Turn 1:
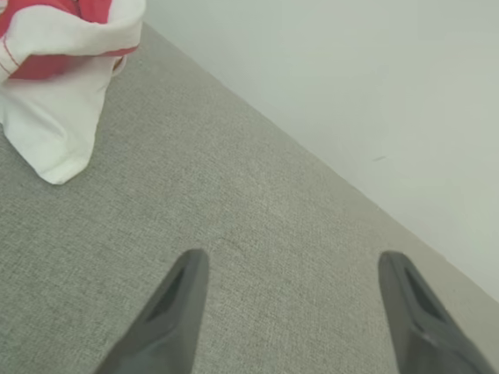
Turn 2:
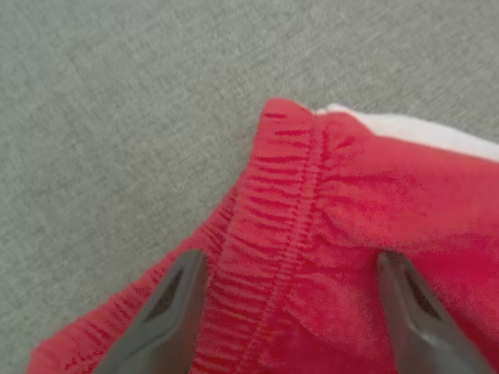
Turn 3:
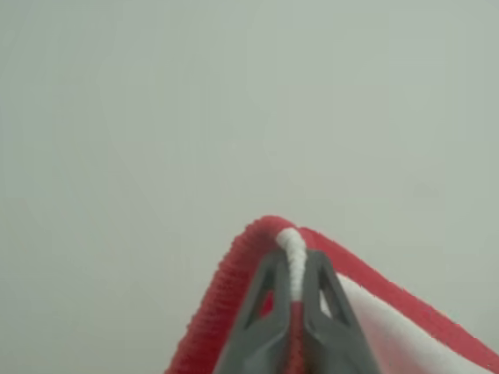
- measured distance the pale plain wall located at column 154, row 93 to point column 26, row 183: 12.8 centimetres
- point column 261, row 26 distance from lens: 43.1 centimetres
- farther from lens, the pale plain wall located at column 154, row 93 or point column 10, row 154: the pale plain wall located at column 154, row 93
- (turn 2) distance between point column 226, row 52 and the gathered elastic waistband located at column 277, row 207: 5.6 centimetres
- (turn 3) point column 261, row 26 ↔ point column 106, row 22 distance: 14.7 centimetres
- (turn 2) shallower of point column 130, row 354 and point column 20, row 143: point column 130, row 354
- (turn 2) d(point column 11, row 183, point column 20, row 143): 1.2 centimetres
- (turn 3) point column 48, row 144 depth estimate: 33.9 centimetres
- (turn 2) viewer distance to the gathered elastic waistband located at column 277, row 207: 10.7 centimetres
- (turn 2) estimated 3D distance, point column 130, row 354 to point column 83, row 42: 10.0 centimetres
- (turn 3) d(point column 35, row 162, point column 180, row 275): 15.9 centimetres
